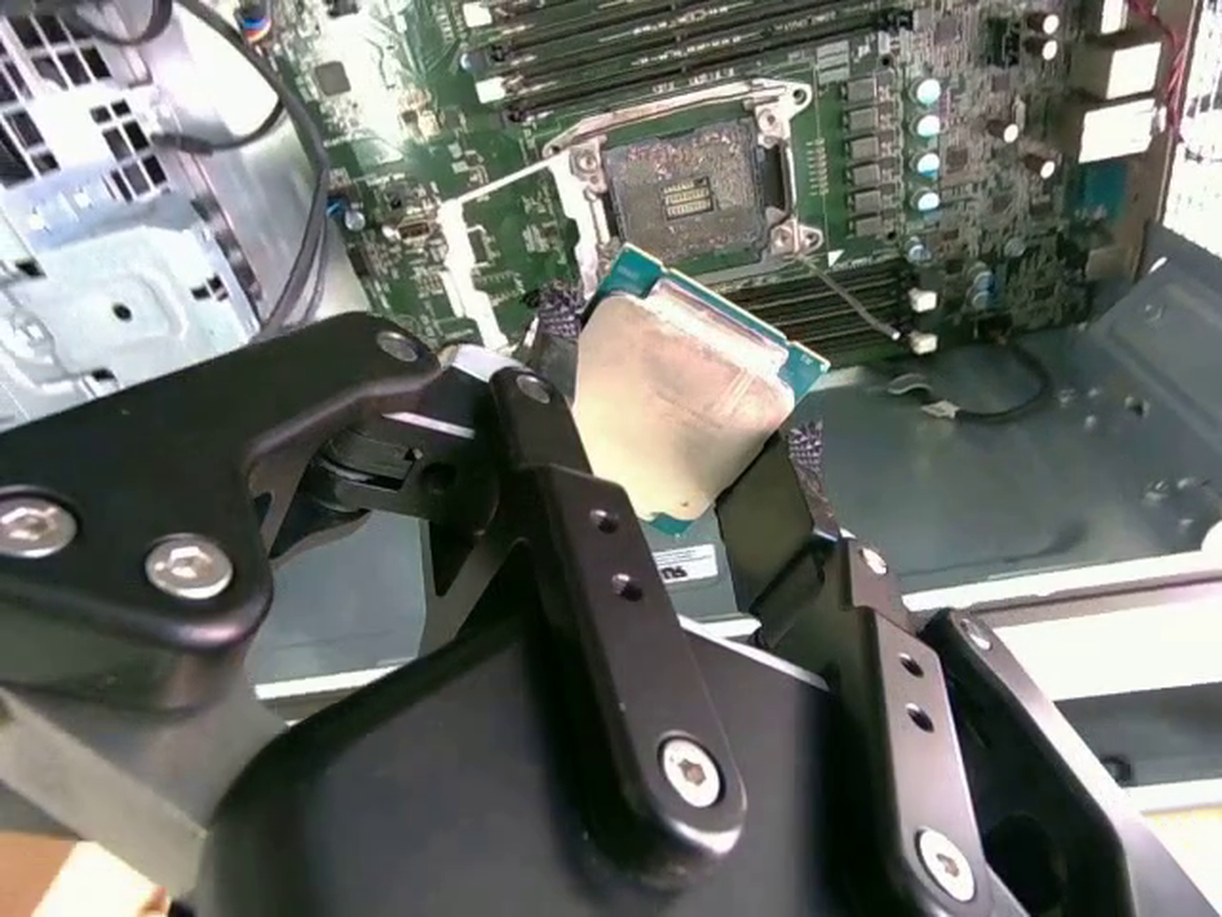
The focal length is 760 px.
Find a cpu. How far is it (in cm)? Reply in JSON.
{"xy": [673, 398], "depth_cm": 14.4}
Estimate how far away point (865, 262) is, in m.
0.315
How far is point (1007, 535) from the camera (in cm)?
24.3
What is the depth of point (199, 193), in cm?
31.9
